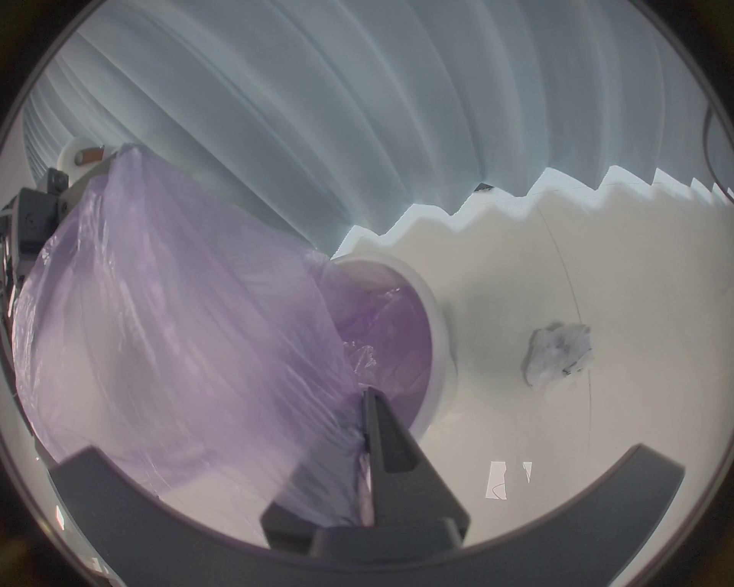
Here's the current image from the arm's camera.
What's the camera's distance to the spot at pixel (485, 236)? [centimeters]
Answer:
37.9
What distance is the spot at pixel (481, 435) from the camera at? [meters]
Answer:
0.225
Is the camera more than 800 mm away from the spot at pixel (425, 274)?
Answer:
No
